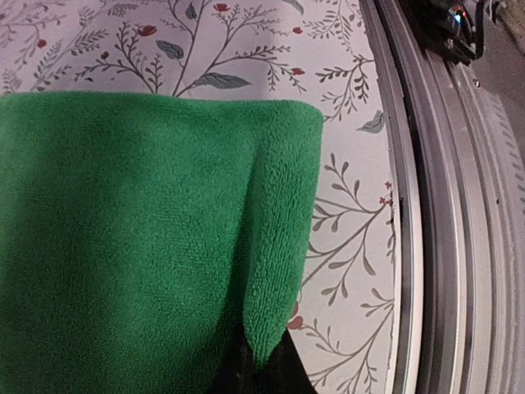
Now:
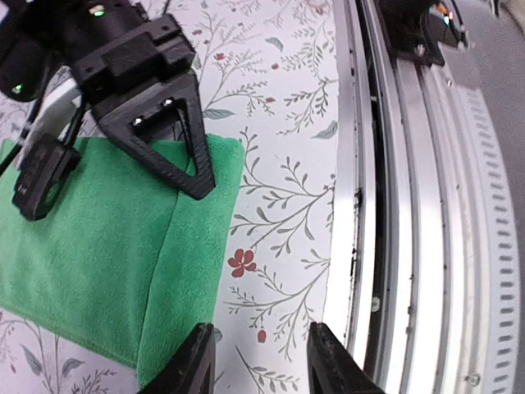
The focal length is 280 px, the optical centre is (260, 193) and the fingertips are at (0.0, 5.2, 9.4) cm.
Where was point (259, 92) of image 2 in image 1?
[282, 59]
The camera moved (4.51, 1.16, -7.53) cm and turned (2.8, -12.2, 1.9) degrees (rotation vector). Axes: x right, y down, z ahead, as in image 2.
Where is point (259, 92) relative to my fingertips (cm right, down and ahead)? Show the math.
Same point in image 1: (282, 59)
Lens distortion: noticeable, but triangulation still works here
With the camera's turn undone = (282, 59) rotated by (-2.8, 12.2, -1.9) degrees = (338, 69)
Disparity in x = 338 − 259 = 79 px
Pixels from centre = 338 − 260 = 78 px
Depth = (focal length × move right − pixels from centre × move ahead) / disparity = (280 × 4.51 − 78 × (-7.53)) / 79 = (1262.8 − (-587.34)) / 79 = 1850.14 / 79 = 23.4 cm
Right of the camera ≈ 0.0 cm
Down from the camera ≈ -8.8 cm
Offset = (right, down, depth) − fingertips = (0.0, -8.8, 23.4) − (0.0, 5.2, 9.4) = (0.0, -14.0, 14.0) cm
Is that point where the fingertips would close? no
